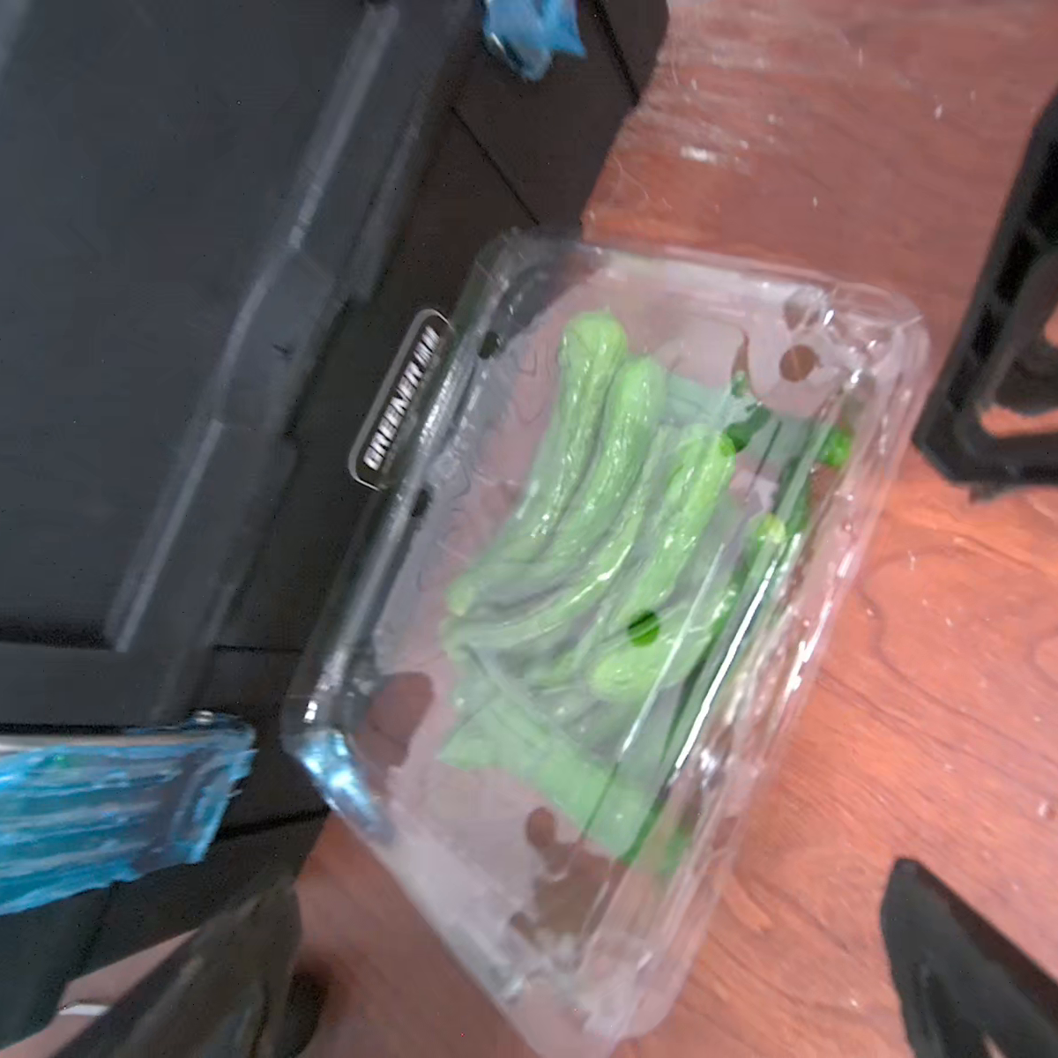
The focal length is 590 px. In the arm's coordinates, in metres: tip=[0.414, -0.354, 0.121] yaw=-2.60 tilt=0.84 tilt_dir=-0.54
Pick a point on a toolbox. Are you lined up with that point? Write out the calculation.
Toolbox: at (37, 321)
Where the gripper would land if lowered straight down: (753, 794)
Offset right in the picture ≈ -0.100 m
Offset up in the picture ≈ 0.096 m
Picture right, in the arm's axes = (cos(yaw), sin(yaw)) = (cos(-2.60), sin(-2.60)) = (-0.857, -0.516)
Picture up, in the arm's axes = (-sin(yaw), cos(yaw)) = (0.516, -0.857)
Move = offset right · picture right + offset up · picture up = -0.100 · (-0.857, -0.516) + 0.096 · (0.516, -0.857) = (0.135, -0.031) m
Goal = tip + move = (0.414, -0.354) + (0.135, -0.031) = (0.549, -0.385) m
Distance to move = √(0.135² + (-0.031)²) = 0.139 m
Lined up (within 0.02 m)? 0.139 ≥ 0.02, so no
